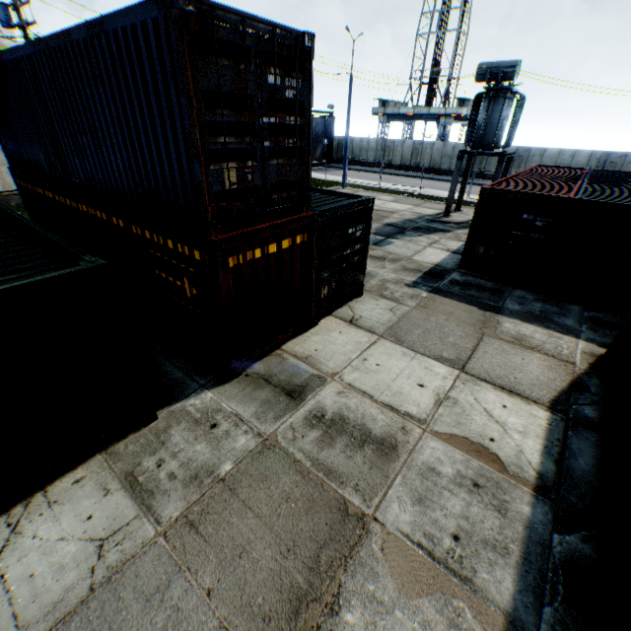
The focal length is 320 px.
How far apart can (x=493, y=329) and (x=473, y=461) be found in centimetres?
461

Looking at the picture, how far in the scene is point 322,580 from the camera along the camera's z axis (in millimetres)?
3775

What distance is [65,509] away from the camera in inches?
172

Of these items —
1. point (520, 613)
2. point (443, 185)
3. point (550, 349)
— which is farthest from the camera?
point (443, 185)

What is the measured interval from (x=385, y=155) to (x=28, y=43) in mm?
39433

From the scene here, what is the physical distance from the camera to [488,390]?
6.61m

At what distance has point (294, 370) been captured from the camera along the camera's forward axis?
6977 millimetres

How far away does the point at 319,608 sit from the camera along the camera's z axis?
11.6ft

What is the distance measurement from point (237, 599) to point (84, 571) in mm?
1893

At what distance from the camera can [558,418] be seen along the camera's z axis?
19.8ft

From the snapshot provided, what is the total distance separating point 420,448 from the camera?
17.6 feet

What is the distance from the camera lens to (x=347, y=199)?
8867 millimetres

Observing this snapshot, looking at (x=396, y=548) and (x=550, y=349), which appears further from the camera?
(x=550, y=349)

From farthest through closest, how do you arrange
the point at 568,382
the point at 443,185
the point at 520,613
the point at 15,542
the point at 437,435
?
the point at 443,185 → the point at 568,382 → the point at 437,435 → the point at 15,542 → the point at 520,613

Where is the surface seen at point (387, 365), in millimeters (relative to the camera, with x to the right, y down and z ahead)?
(1658, 1139, 7219)

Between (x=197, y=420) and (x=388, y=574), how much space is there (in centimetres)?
378

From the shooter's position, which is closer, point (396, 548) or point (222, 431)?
point (396, 548)

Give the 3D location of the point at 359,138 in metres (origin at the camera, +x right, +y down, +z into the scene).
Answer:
(5.78, -23.30, 41.53)

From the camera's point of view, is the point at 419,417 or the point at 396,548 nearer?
the point at 396,548

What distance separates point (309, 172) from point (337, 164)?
4210 centimetres

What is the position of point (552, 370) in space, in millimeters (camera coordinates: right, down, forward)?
(5443, 1256, 7242)

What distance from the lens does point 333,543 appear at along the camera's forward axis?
4.11 meters

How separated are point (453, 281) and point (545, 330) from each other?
3.40 m
